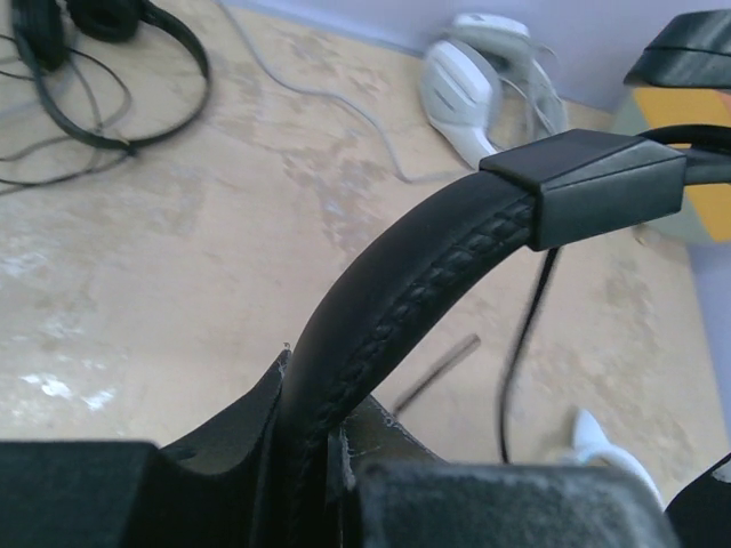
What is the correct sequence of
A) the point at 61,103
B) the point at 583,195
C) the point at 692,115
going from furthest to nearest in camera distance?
1. the point at 692,115
2. the point at 61,103
3. the point at 583,195

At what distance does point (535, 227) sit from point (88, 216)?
1.526 feet

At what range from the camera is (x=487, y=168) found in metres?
0.091

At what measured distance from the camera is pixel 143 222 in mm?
462

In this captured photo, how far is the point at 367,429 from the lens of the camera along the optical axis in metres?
0.090

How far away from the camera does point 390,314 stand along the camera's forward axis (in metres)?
0.079

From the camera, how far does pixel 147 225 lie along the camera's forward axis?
0.463m

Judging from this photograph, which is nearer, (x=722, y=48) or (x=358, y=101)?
(x=722, y=48)

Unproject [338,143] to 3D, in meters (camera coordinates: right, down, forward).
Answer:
(-0.032, -0.152, 0.574)

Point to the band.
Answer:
(402,297)

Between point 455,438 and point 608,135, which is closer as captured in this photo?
point 608,135

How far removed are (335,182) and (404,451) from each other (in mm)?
496

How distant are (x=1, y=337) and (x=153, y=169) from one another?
7.94 inches

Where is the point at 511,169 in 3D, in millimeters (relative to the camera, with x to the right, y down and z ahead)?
(24, -17, 83)

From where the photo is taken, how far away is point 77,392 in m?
0.400

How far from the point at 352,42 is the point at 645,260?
512 mm

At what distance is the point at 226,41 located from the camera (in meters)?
0.555

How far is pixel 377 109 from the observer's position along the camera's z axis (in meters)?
0.611
